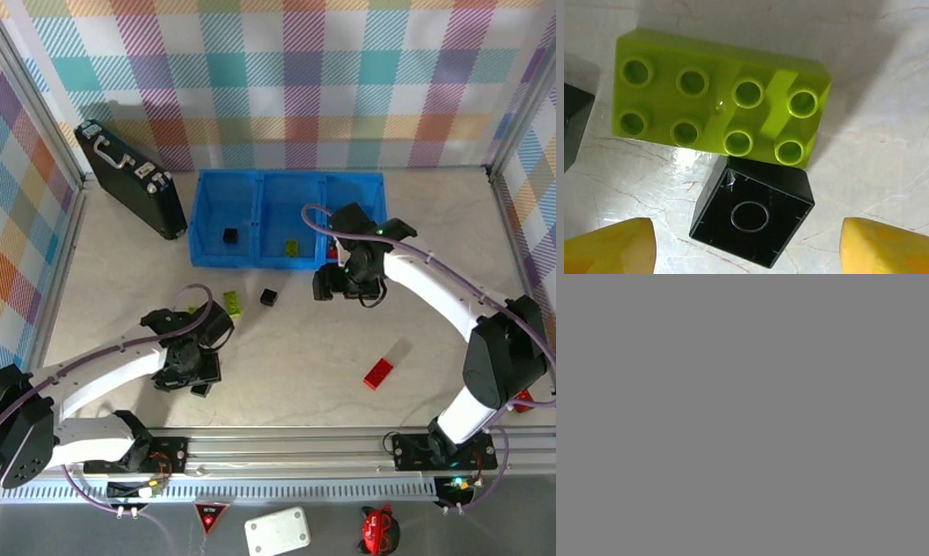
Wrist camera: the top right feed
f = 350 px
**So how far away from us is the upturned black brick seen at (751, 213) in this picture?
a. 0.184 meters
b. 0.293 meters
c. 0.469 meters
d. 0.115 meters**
d

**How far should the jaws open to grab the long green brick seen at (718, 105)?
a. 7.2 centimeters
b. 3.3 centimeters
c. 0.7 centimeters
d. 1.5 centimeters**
b

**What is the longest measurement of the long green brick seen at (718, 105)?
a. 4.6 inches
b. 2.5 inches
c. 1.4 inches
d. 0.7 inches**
b

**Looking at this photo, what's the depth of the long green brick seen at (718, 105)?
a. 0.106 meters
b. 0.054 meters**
a

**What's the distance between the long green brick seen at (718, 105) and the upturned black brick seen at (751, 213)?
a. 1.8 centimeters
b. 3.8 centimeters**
b

